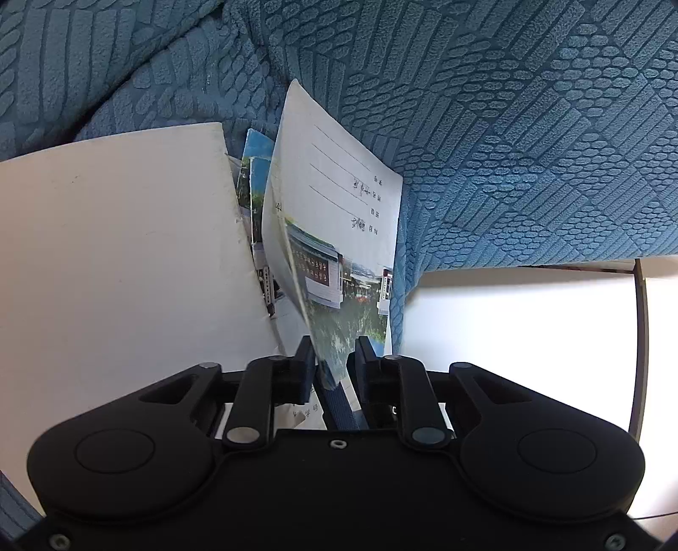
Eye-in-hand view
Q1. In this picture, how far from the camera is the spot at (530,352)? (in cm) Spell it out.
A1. Thirty-seven centimetres.

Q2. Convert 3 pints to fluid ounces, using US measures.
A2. 48 US fluid ounces

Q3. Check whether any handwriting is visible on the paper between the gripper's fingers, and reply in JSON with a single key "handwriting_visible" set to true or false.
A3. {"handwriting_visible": true}

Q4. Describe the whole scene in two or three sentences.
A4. A black two-fingered gripper reaches in from the bottom towards a thin booklet or folded sheet with ruled lines, some writing and a printed picture of a building and greenery. A large plain off-white sheet or cover lies to the left, and a blue fabric with a raised geometric pattern fills the top. White surfaces with a dark strip are visible on the right.

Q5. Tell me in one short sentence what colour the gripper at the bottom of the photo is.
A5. The gripper is black.

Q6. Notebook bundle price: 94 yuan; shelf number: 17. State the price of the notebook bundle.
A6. 94 yuan

